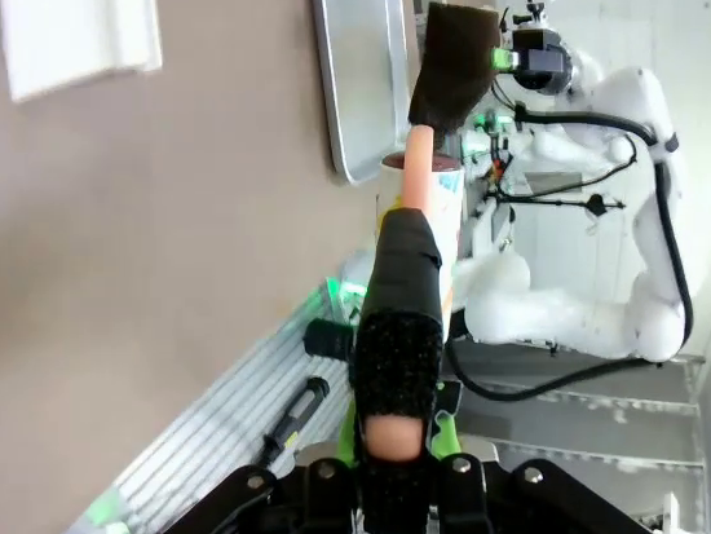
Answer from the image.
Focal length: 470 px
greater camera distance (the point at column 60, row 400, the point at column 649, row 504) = The point at column 649, row 504
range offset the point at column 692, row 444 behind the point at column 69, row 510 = 2.347 m
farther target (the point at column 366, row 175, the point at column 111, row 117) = The point at column 366, row 175
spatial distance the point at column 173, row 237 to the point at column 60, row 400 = 0.188 m
